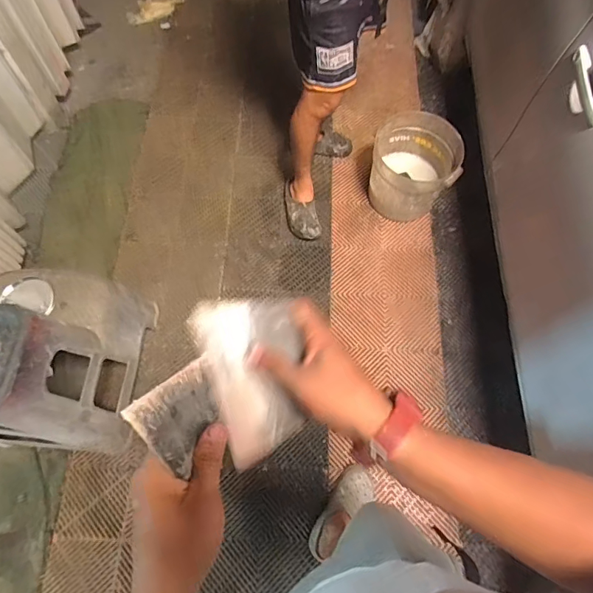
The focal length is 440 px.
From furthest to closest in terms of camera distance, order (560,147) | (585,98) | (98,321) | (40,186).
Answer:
(40,186)
(98,321)
(560,147)
(585,98)

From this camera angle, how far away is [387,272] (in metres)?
1.678

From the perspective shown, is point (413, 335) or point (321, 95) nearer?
point (321, 95)

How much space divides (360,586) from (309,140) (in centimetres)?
128.6

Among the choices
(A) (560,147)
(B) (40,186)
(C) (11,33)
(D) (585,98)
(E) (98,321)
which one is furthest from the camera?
(B) (40,186)

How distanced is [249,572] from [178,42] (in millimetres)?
2207

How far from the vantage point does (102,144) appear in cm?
182.9

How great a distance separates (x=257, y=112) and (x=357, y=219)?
0.675 m

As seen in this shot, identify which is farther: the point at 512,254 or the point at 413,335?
the point at 413,335

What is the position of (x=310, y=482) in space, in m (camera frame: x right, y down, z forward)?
(0.043, 0.577, 1.369)

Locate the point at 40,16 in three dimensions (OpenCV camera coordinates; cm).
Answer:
(-95.6, -104.8, 162.3)

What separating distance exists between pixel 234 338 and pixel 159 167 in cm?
158.3

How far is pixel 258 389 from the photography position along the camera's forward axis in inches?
16.49

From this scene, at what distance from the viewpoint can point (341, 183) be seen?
178.3cm

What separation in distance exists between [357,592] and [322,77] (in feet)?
3.950

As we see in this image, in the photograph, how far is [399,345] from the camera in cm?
158.0

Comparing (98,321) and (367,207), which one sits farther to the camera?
(367,207)

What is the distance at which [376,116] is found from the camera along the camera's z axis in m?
1.843

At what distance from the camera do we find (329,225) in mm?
1734

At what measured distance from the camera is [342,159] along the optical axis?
179.1 cm

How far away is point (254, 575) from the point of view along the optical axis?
1.273 metres

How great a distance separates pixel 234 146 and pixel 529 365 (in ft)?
4.590

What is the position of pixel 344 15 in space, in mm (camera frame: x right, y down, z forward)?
(122, -718, 1093)
